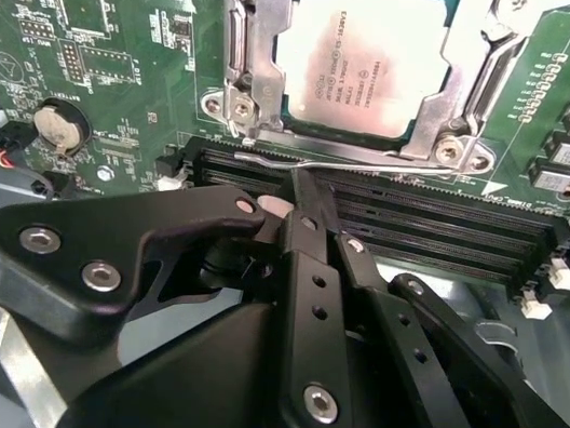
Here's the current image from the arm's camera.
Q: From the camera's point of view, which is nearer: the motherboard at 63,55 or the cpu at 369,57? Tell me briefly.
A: The cpu is closest.
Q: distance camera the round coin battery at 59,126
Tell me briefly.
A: It's about 17.3 cm away.
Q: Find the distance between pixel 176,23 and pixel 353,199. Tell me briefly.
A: Just about 9.0 cm.
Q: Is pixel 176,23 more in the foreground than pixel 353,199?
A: Yep.
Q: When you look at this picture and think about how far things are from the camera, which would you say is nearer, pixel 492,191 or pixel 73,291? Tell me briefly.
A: Pixel 73,291 is closer to the camera.
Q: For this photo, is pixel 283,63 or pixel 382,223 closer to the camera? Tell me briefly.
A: Pixel 283,63, it seems.
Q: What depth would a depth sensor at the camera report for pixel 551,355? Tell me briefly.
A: Estimated at 17.3 cm.
